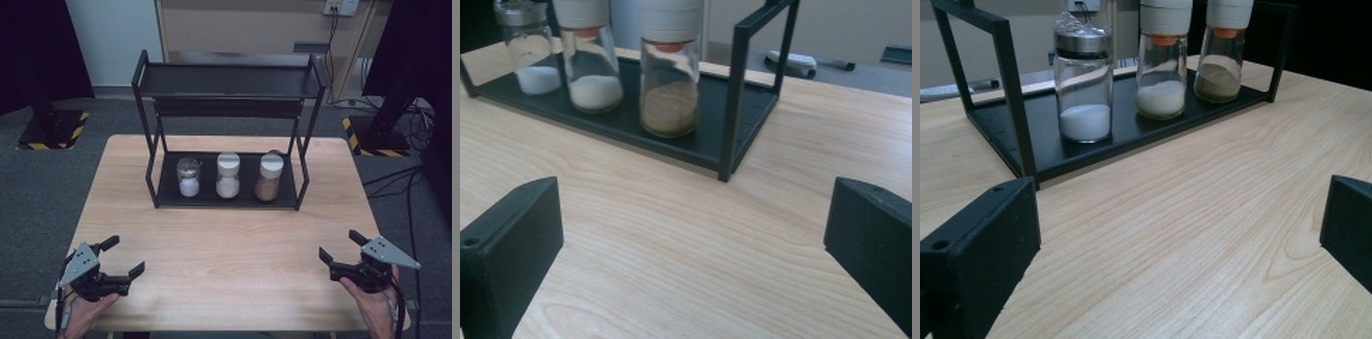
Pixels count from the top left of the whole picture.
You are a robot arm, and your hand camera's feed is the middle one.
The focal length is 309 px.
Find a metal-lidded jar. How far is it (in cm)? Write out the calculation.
Location: (528, 48)
Edges: (506, 50), (553, 39)
Size in the image = √((553 − 506)² + (50 − 39)²) = 48 px
True size ≈ 6.2 cm
Depth = focal length × true size ÷ size in the image = 309 × 6.2 ÷ 48 = 39.9 cm
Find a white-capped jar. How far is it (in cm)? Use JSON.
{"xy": [671, 74], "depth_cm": 29.4}
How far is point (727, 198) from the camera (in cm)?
26.5
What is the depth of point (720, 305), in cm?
19.0
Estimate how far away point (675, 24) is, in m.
0.266
